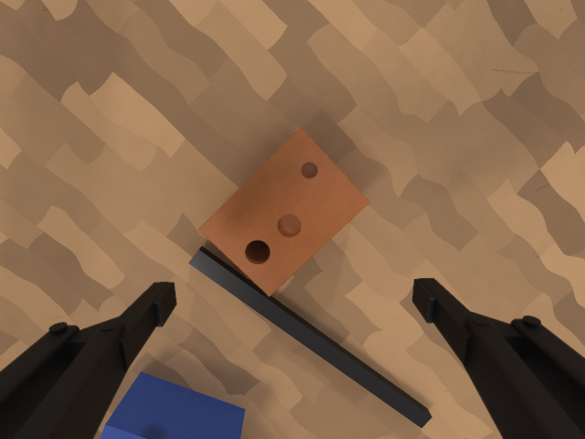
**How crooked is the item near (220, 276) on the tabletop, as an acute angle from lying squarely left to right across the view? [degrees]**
38°.

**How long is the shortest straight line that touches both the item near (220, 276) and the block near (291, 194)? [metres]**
0.010 metres.

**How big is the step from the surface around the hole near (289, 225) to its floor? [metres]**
0.003 metres.

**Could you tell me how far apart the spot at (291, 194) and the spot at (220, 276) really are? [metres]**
0.071 metres.

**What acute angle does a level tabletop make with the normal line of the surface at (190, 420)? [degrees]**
0°.

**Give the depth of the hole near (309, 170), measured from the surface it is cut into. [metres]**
0.005 metres.

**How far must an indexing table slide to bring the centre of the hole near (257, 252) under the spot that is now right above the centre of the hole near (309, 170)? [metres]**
0.051 metres.

